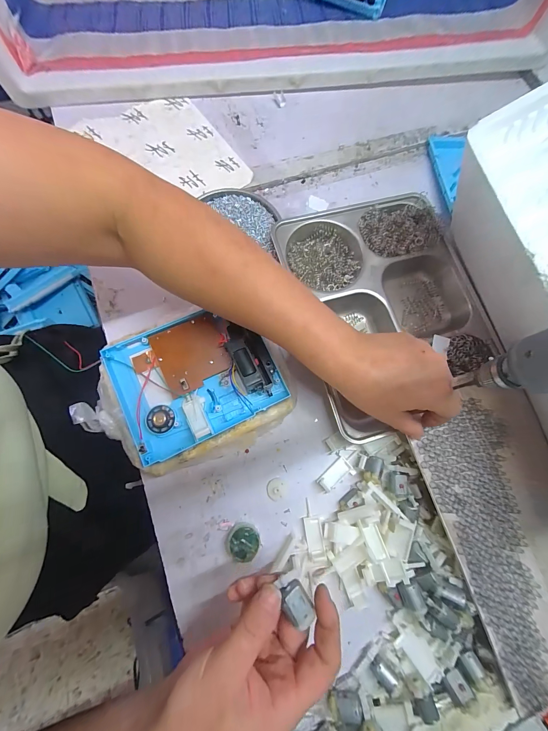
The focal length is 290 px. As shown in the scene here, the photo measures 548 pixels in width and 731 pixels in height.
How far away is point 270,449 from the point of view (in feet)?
1.097

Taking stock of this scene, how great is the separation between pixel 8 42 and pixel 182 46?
23.0 cm

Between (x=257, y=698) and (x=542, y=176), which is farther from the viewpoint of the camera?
(x=542, y=176)

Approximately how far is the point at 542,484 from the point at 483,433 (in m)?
0.085

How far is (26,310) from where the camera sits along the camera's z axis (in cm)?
65.6

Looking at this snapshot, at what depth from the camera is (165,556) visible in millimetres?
299

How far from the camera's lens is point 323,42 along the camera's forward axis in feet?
1.463

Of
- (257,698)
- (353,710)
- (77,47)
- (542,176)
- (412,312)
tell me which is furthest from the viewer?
(77,47)

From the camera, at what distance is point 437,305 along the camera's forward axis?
0.389 m

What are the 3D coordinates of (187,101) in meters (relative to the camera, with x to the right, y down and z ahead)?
(-0.134, -0.409, 0.447)

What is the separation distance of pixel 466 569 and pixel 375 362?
8.92 inches

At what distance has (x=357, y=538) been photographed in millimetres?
299

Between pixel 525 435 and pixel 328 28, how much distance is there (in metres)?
0.653

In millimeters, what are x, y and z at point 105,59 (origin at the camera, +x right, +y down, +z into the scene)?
(-249, -454, 427)

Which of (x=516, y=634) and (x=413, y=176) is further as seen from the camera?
(x=413, y=176)

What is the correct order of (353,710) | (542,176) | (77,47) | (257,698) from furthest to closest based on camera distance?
(77,47) → (353,710) → (542,176) → (257,698)

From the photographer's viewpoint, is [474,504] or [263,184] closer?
[474,504]

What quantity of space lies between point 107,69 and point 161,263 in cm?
43.6

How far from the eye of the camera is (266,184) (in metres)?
0.418

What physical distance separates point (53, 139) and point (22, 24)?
48.7 centimetres

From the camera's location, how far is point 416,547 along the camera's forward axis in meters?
0.293

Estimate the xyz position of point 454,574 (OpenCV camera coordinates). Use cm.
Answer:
(18.0, 20.8, 28.7)

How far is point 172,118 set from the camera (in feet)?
1.448
